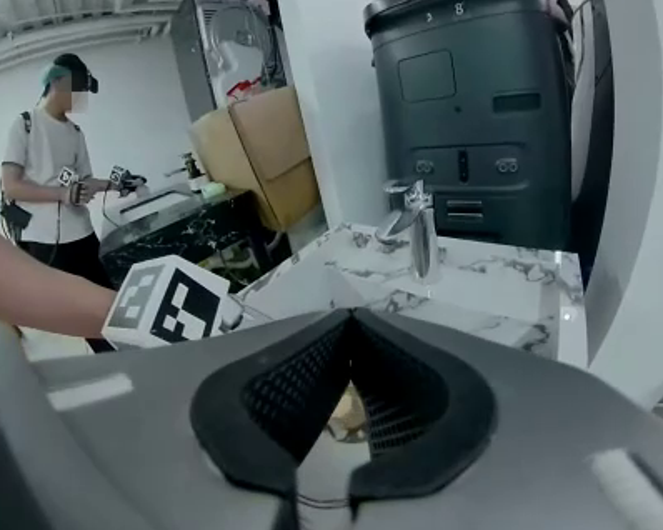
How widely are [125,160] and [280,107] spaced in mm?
2896

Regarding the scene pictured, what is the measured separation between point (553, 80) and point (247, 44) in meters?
1.657

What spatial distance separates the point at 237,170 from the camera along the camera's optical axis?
80.5 cm

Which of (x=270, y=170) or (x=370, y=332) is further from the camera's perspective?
(x=270, y=170)

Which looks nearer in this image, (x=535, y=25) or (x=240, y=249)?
(x=535, y=25)

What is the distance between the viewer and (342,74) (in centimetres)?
69.2

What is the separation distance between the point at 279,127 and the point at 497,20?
69.0 cm

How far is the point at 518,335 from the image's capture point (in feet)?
0.986

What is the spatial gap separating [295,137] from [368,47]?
19.38 inches

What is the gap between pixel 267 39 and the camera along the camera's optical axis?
1.218 m

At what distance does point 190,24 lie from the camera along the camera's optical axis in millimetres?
964

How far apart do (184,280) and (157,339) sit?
0.046 metres

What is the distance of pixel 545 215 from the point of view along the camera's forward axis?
529 mm

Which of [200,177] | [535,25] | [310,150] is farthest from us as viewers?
[200,177]

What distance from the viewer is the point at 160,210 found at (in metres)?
0.847

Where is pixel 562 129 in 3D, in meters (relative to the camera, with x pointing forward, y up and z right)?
(0.404, 0.293, 0.566)

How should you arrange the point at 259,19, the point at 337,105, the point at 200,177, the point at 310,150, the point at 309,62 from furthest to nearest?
1. the point at 259,19
2. the point at 200,177
3. the point at 310,150
4. the point at 337,105
5. the point at 309,62

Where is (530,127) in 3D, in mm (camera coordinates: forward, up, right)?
(423, 295, 471)

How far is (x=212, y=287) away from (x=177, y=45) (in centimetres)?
198.7

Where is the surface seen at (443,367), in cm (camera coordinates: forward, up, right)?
(7.1, -3.2, 3.2)

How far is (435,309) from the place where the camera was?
373 millimetres

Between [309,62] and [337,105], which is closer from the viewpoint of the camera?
[309,62]

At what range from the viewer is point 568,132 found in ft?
1.363
